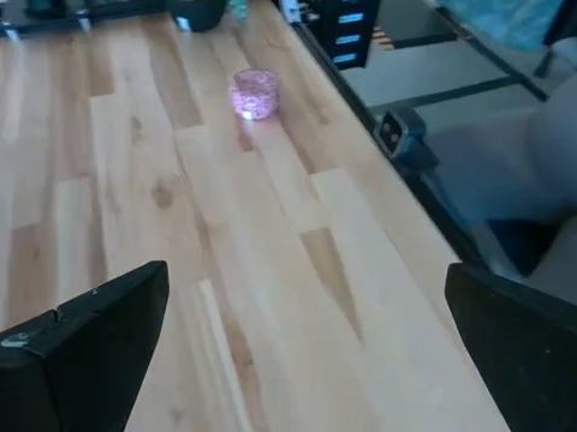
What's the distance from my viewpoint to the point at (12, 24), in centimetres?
about 57.7 cm
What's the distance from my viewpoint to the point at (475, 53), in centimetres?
about 230.7 cm
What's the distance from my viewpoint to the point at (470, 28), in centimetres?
about 248.9 cm
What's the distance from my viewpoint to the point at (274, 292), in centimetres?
about 35.1 cm
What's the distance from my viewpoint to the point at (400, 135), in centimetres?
about 41.9 cm
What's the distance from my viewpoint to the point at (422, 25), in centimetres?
about 247.6 cm
